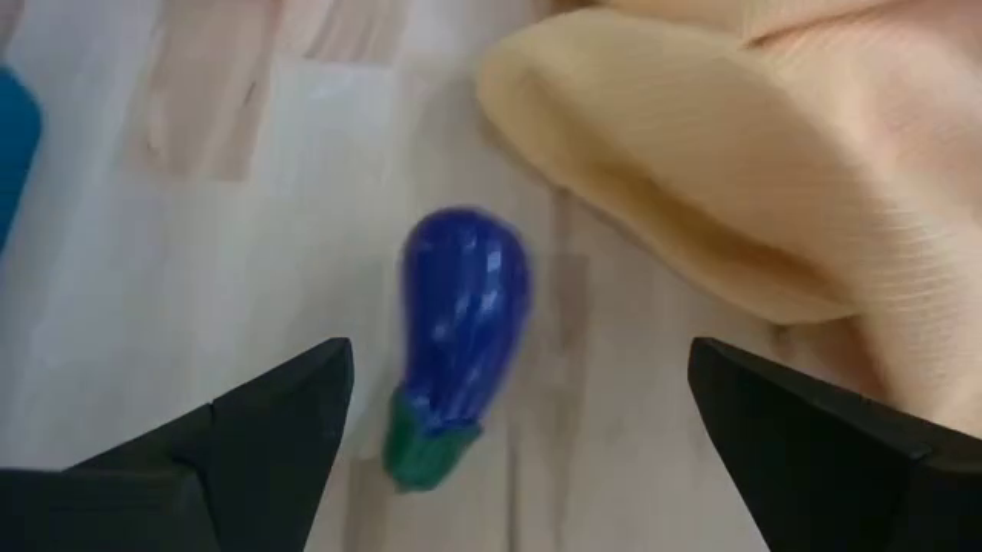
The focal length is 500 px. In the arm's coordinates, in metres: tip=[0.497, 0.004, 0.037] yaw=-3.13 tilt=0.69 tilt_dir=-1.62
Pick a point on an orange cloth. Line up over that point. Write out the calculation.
Orange cloth: pixel (758, 124)
Going straight down, the gripper lands at: (518, 382)
Gap right in the picture ≈ 0.053 m
Gap up in the picture ≈ 0.053 m
Picture right, in the arm's axes = (cos(yaw), sin(yaw)) = (cos(-3.13), sin(-3.13)) = (-1.000, -0.012)
Picture up, in the arm's axes = (-sin(yaw), cos(yaw)) = (0.012, -1.000)
Move = gap right · picture right + gap up · picture up = 0.053 · (-1.000, -0.012) + 0.053 · (0.012, -1.000) = (-0.052, -0.054) m
Goal = tip + move = (0.497, 0.004) + (-0.052, -0.054) = (0.445, -0.050) m
Length of the move = √((-0.052)² + (-0.054)²) = 0.075 m
Already lined up (within 0.02 m)? 0.075 ≥ 0.02, so no
